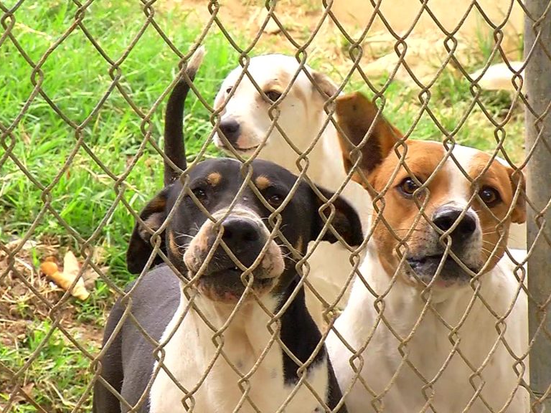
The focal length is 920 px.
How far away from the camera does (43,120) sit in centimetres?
532

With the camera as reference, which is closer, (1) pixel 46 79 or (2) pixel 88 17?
(1) pixel 46 79

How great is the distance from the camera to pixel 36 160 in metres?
4.88

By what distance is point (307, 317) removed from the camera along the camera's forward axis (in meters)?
2.76

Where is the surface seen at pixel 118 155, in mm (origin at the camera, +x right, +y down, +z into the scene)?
(-877, -286, 5189)

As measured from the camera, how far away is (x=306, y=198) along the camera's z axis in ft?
9.19

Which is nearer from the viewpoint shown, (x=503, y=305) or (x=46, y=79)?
(x=503, y=305)

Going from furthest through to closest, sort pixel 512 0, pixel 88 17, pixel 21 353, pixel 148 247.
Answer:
pixel 88 17 → pixel 21 353 → pixel 148 247 → pixel 512 0

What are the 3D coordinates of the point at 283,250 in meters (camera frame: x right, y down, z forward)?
(0.02, 0.13, 2.64)

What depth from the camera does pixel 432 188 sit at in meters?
3.03

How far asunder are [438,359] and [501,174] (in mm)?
673

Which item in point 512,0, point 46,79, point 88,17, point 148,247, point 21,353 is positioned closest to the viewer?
point 512,0

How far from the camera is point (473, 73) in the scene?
7.61m

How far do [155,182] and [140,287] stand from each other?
5.41 feet

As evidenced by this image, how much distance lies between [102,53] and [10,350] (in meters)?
2.47

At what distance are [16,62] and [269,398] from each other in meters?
3.65

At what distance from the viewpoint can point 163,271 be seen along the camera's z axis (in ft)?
11.1

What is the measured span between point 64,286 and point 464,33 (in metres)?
4.83

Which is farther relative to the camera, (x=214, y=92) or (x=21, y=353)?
(x=214, y=92)

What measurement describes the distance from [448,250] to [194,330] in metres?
0.74

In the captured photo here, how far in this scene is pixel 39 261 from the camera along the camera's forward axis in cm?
447

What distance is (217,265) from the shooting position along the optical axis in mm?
2449

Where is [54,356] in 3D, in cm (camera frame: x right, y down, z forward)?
(-93, 63, 392)
